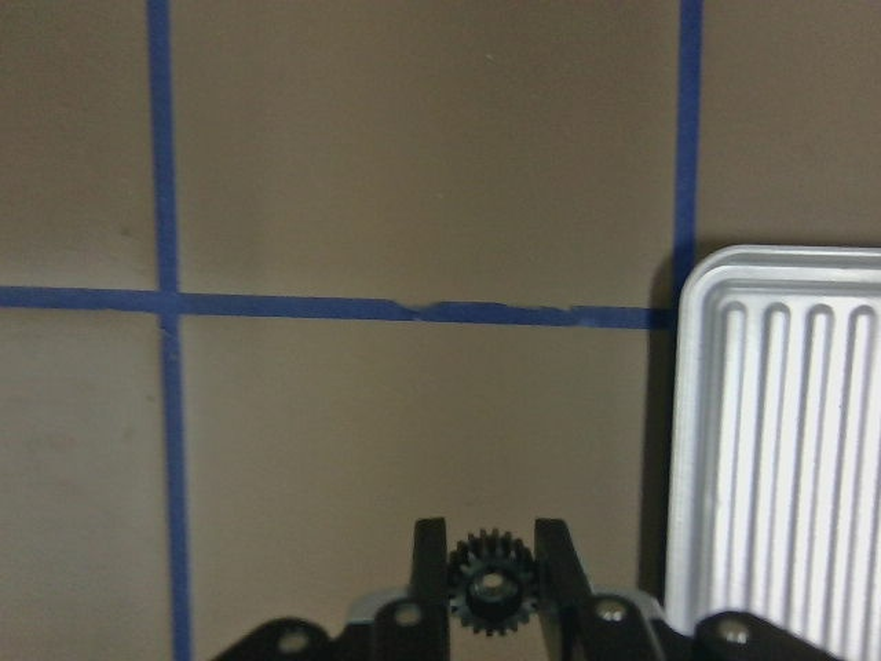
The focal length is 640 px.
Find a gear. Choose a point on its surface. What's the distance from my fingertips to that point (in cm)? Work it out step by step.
Where the fingertips would meet: pixel (490, 561), depth ~ 16.0 cm
Gear: pixel (493, 585), depth ~ 15.0 cm
Ahead = object depth - fingertip depth = 15.0 - 16.0 = -1.0 cm
Right of the fingertips ~ 0.0 cm
Down from the fingertips ~ 0.2 cm
Straight-line distance = sqrt(ahead**2 + right**2 + down**2) = sqrt((-1.0)**2 + 0.0**2 + 0.2**2) = 1.0 cm
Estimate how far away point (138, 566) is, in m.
0.316
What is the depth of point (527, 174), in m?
0.291
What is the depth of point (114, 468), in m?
0.310
